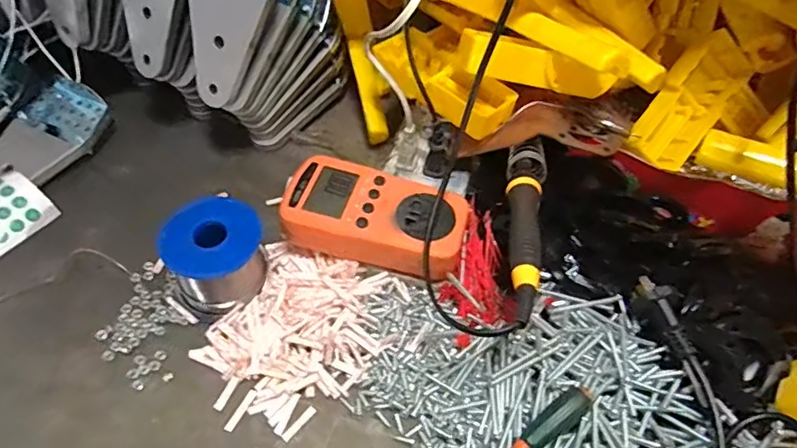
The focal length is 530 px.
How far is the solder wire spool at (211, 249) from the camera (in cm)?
37.3
